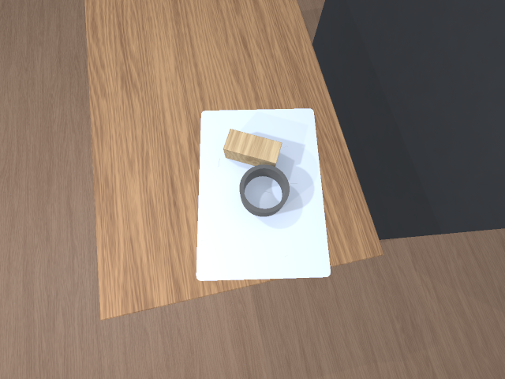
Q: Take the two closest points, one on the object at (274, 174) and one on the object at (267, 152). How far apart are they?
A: about 0.7 cm
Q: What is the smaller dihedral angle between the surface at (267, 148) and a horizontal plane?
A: about 0 degrees
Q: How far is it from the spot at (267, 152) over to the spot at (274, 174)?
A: about 4.5 cm
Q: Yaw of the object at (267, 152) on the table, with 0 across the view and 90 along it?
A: about 16 degrees
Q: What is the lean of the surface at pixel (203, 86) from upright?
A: about 90 degrees
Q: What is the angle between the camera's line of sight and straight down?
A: about 15 degrees
